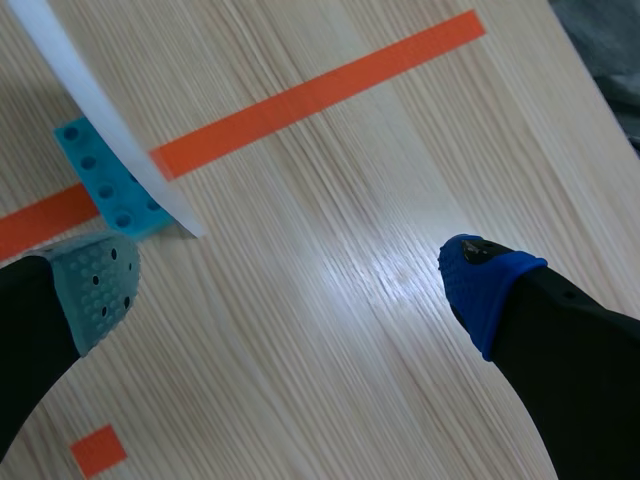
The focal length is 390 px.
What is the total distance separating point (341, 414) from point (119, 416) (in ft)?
0.39

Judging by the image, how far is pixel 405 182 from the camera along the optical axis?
249 mm

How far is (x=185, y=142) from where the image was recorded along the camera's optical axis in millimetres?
222

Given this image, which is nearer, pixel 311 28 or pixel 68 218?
pixel 68 218

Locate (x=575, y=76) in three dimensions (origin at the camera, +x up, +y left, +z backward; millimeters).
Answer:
(120, -186, -287)

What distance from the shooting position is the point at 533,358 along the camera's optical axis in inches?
3.19

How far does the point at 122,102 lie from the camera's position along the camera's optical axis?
0.22 m

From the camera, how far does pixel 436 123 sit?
0.26 meters

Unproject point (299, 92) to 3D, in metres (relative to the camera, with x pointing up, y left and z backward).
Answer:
(0.090, 0.016, -0.241)

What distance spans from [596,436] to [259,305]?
17.7cm

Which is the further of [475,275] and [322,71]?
[322,71]

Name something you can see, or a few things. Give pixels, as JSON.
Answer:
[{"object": "card", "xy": [101, 114]}]

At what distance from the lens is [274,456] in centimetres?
21.4

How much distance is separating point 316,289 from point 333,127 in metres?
0.10

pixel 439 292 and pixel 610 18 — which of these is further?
pixel 610 18

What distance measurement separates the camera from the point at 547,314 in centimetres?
7.6

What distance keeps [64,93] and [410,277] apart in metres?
0.22

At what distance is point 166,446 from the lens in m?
0.20
